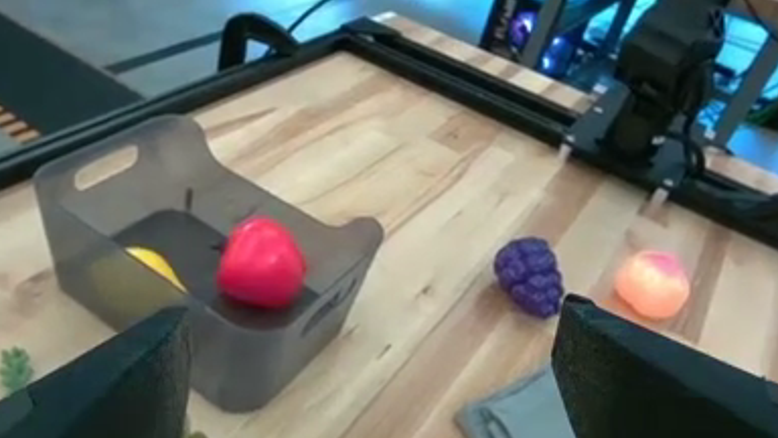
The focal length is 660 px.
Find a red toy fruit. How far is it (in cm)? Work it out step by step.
Pixel: (264, 262)
Edges: (253, 306), (274, 221)
Size in pixels = sqrt((274 - 253)^2 + (306 - 221)^2) = 88 px
Physical size ≈ 5.8 cm
Distance from the camera = focal length * physical size / size in pixels = 660 * 5.8 / 88 = 43.5 cm
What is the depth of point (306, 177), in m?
0.604
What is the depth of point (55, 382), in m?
0.077
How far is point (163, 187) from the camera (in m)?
0.514
